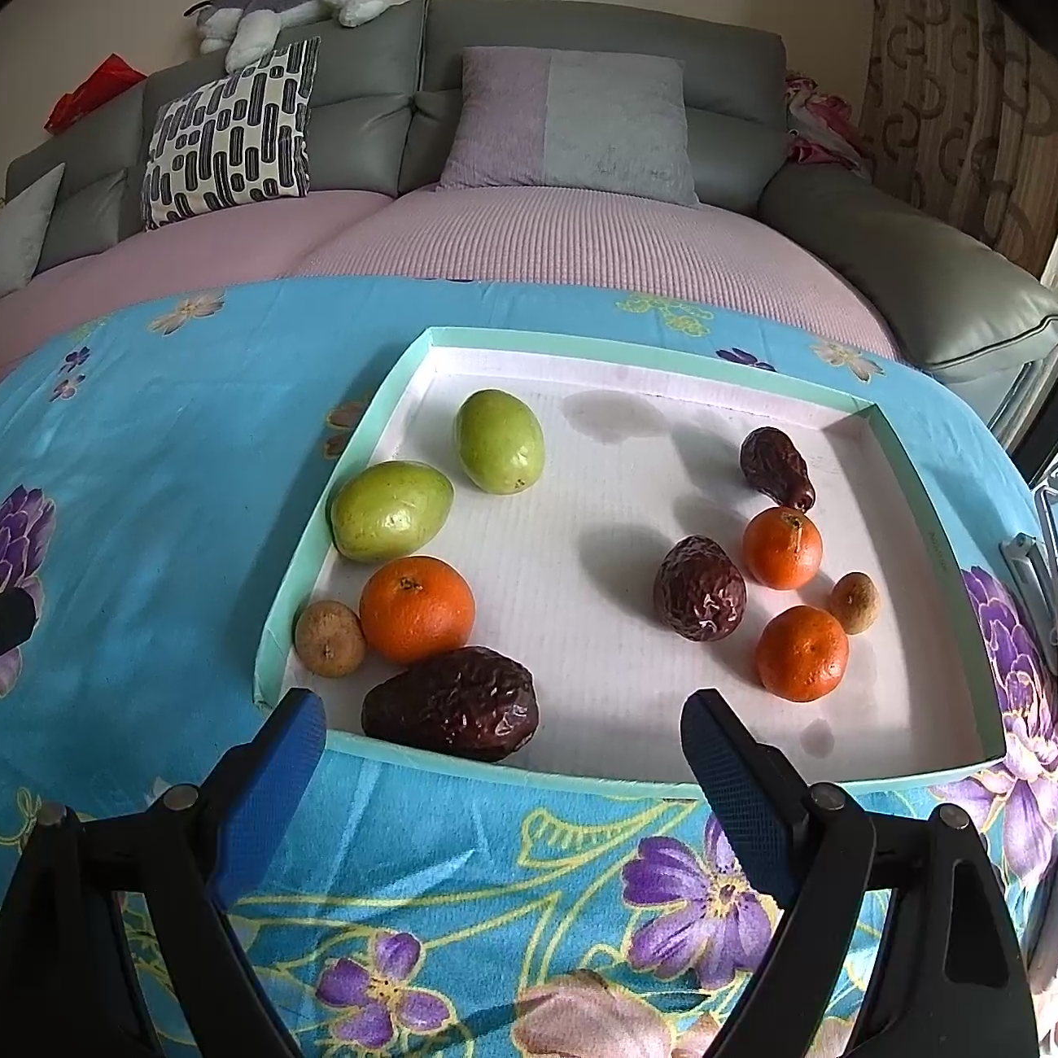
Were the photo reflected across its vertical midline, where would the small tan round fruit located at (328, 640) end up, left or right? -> right
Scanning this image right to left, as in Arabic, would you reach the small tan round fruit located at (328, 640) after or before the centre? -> after
